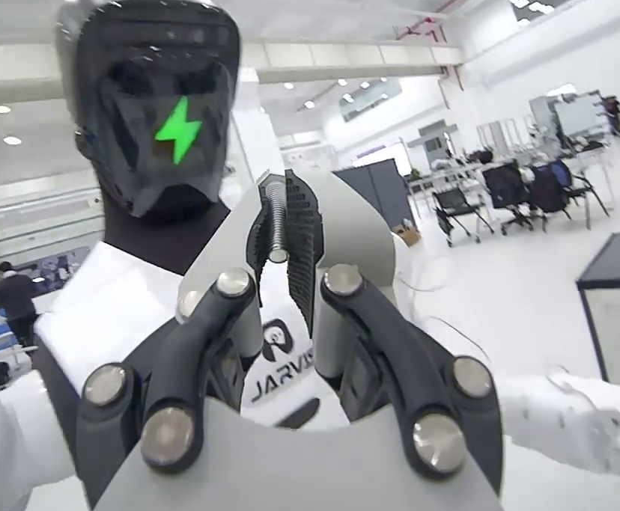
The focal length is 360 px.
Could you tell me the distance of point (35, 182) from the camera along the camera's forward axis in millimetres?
5099

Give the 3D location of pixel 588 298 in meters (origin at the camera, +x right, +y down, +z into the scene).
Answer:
(0.571, 0.091, 0.746)

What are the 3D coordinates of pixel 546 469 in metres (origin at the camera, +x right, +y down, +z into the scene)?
(0.772, 0.707, 1.256)

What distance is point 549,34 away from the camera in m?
4.593

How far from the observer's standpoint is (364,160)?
19.908 feet

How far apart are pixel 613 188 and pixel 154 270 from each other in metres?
4.376

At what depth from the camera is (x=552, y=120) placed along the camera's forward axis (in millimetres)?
3810

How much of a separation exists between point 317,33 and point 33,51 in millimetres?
3908

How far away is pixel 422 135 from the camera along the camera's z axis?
19.358 ft

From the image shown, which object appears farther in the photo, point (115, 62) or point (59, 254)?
point (59, 254)

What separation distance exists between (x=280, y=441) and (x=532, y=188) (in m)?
3.195

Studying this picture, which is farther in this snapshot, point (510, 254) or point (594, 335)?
point (510, 254)

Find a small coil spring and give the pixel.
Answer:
(277, 216)

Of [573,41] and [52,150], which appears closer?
[573,41]

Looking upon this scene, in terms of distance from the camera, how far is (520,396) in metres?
0.491

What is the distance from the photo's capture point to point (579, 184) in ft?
10.455

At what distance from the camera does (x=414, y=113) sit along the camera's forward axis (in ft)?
19.711

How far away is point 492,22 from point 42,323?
7284 mm
